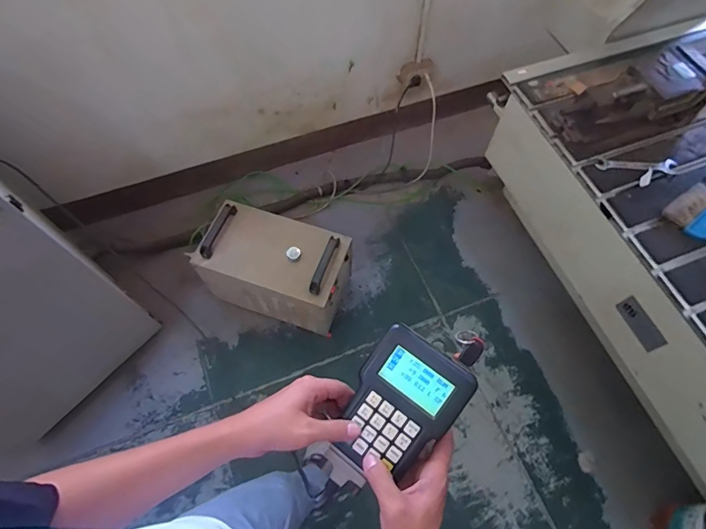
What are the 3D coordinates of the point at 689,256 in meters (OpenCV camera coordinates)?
(0.723, -0.017, 0.903)

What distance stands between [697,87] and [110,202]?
1.99 metres

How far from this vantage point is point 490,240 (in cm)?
175.6

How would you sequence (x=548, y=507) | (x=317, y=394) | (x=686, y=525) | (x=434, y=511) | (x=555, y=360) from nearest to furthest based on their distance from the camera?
(x=434, y=511) → (x=317, y=394) → (x=686, y=525) → (x=548, y=507) → (x=555, y=360)

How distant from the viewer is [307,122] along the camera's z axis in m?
1.78

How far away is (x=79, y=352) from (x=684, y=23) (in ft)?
6.56

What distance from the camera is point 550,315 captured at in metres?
1.60

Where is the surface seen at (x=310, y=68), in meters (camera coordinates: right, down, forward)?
(-0.158, -0.733, 1.573)

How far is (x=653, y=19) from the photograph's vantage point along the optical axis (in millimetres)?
1201

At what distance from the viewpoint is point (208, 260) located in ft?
4.53

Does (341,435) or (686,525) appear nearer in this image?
(341,435)

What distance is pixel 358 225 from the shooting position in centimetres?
186.6

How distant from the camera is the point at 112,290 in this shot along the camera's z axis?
1.10 meters

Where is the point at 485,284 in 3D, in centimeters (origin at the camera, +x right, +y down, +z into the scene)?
(52.7, 8.1, 167.8)

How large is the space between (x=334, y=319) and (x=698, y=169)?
1.19 m

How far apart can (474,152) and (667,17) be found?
3.028 ft

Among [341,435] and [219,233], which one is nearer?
[341,435]

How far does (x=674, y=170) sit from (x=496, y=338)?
31.78 inches

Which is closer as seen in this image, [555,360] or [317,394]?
[317,394]

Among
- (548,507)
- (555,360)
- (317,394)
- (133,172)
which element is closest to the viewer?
(317,394)

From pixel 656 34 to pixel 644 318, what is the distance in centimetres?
86.1

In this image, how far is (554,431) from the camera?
4.737 feet

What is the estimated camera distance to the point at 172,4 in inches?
52.46
